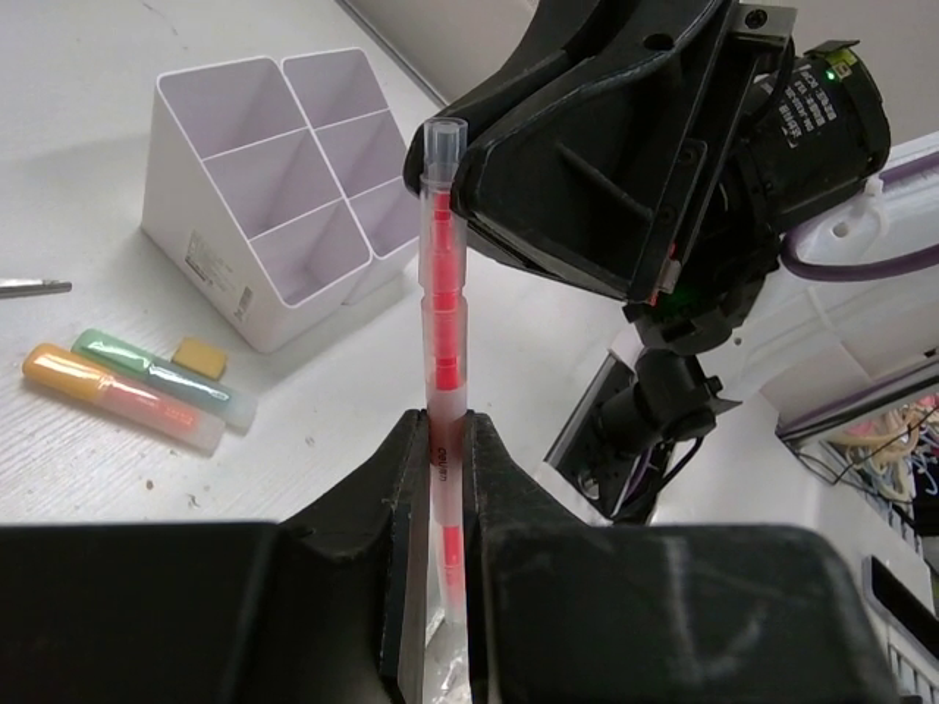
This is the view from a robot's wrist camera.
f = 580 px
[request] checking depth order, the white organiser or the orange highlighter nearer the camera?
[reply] the orange highlighter
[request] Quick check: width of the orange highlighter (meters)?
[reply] about 0.022 m
